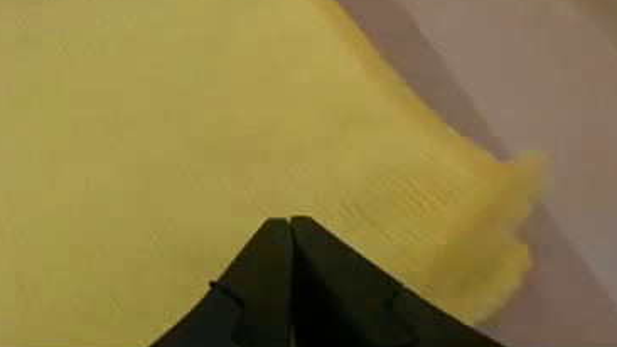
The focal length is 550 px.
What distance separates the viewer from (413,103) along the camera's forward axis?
0.475 ft

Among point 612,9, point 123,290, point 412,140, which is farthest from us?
point 612,9

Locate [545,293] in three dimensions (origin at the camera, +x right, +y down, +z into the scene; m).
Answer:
(0.051, 0.026, 0.128)

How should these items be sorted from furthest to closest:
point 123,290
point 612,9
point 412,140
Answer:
point 612,9 → point 412,140 → point 123,290

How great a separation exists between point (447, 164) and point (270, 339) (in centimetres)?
8.7

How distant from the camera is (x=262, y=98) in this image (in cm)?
14.0

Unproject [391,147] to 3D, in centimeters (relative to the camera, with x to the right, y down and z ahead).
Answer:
(2.0, -0.7, 13.8)

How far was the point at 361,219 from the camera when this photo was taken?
130 millimetres

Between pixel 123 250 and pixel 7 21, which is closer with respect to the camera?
pixel 123 250

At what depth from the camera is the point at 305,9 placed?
0.506 feet

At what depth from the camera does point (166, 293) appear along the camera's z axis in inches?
4.61

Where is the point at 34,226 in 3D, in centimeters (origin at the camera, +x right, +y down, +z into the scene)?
(-6.3, 1.2, 12.0)

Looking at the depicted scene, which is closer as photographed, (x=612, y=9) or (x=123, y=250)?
(x=123, y=250)

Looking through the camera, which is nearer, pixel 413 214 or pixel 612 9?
pixel 413 214

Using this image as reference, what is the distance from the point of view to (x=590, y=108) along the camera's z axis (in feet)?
0.494

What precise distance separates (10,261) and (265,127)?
6.7 cm

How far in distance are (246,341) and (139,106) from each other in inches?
3.54

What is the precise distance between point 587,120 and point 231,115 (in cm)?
9.0

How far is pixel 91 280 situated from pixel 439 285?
0.249 feet

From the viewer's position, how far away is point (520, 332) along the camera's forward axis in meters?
0.124

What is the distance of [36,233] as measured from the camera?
4.69 inches

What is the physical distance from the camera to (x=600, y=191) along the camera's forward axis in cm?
14.1

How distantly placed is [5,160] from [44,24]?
0.042 meters
